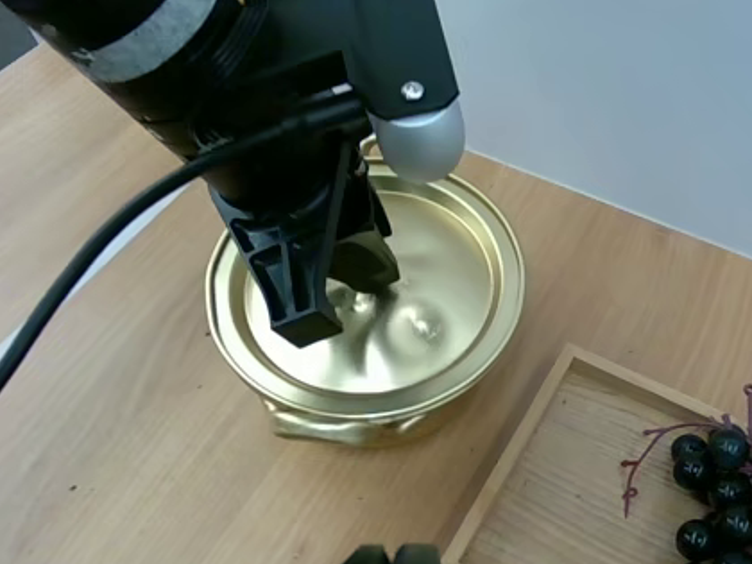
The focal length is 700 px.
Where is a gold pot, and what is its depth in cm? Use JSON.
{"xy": [380, 384], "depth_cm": 35.1}
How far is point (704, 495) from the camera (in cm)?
37.6
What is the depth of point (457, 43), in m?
0.474
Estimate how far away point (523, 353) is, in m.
0.448
